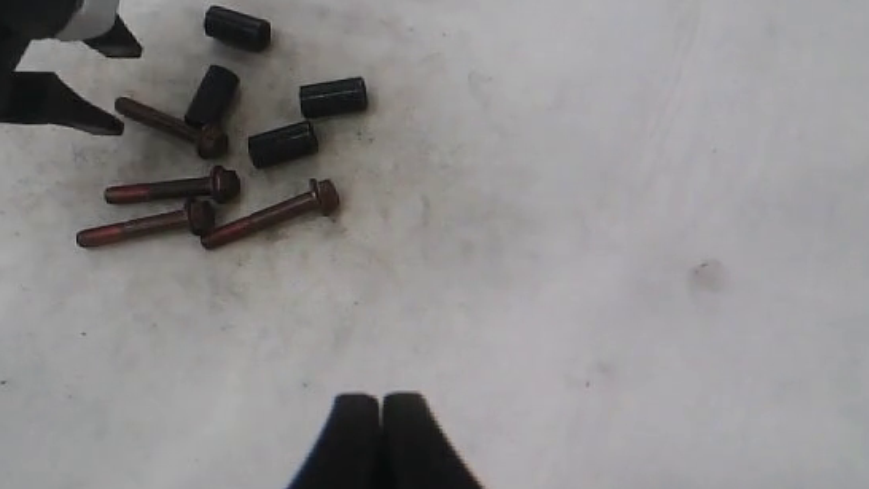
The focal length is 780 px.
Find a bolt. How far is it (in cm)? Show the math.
Location: (320, 199)
Edge pixels: (210, 231), (336, 192)
Size in pixels = √((336 - 210)² + (231 - 192)²) = 132 px
True size ≈ 6.9 cm
Distance from the camera = focal length · true size / size in pixels = 780 · 6.9 / 132 = 40.8 cm
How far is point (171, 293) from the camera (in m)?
0.401
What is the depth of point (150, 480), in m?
0.371
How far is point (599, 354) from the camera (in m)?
0.352
